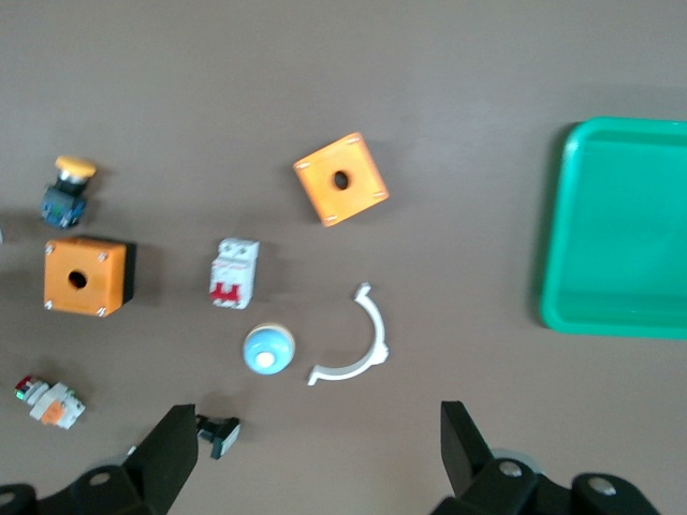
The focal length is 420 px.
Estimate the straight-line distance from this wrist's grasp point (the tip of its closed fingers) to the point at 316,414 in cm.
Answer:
43.9

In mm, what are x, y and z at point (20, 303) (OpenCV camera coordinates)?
(-420, 57, 532)

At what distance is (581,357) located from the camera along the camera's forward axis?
563mm

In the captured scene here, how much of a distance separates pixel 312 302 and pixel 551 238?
0.306 meters

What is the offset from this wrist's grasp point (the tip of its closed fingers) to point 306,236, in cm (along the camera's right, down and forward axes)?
(-3.9, -8.8, 35.8)

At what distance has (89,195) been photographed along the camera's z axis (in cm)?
50.5

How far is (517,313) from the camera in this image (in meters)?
0.549

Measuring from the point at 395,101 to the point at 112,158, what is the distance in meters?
0.347

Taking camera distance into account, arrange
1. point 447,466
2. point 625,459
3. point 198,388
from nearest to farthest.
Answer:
point 447,466
point 198,388
point 625,459

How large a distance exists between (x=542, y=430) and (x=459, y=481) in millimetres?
553

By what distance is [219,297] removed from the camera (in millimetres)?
464

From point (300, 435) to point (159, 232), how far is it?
0.333m

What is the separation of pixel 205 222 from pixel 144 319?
0.506 feet

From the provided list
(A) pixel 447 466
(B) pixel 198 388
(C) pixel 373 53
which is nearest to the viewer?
(A) pixel 447 466

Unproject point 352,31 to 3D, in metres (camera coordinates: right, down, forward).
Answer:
(0.008, -0.261, 0.473)

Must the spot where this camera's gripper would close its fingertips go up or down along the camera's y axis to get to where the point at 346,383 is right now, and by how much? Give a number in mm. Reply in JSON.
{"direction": "down", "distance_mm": 109}

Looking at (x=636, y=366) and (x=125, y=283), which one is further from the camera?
(x=636, y=366)

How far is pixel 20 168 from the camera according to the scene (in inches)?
19.59

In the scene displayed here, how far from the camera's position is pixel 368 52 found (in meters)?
0.478

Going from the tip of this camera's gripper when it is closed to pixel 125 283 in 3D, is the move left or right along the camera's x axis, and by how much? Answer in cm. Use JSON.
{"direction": "left", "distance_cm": 25.8}

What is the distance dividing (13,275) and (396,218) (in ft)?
1.614

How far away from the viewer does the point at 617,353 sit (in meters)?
0.563

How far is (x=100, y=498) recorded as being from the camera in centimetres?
9.6

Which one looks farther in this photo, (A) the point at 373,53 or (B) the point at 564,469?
(B) the point at 564,469

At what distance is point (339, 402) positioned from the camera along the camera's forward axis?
57.0 centimetres

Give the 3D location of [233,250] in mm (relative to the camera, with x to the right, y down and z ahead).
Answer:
(-130, -10, 480)

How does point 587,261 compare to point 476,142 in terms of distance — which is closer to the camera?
point 476,142
